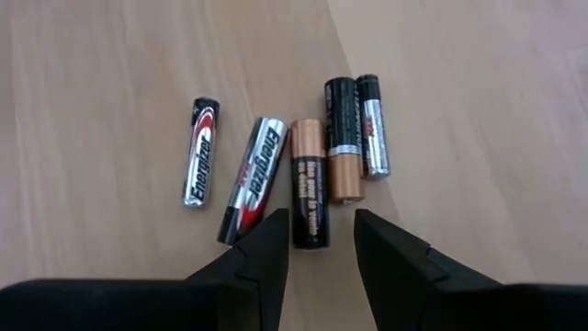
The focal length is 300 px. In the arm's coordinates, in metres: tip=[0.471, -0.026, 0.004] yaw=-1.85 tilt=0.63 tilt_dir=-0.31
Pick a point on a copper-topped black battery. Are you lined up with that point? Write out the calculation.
Copper-topped black battery: at (310, 182)
Spot straight below the gripper: (324, 217)
Offset right in the picture ≈ -0.005 m
Offset up in the picture ≈ 0.011 m
Picture right, in the arm's axes = (cos(yaw), sin(yaw)) = (cos(-1.85), sin(-1.85)) = (-0.276, -0.961)
Picture up, in the arm's axes = (-sin(yaw), cos(yaw)) = (0.961, -0.276)
Move = offset right * picture right + offset up * picture up = -0.005 * (-0.276, -0.961) + 0.011 * (0.961, -0.276) = (0.012, 0.002) m
New position = tip + move = (0.471, -0.026) + (0.012, 0.002) = (0.483, -0.024) m
Distance to move = sqrt(0.012^2 + 0.002^2) = 0.012 m
Lined up (within 0.02 m)? 0.012 < 0.02, so yes
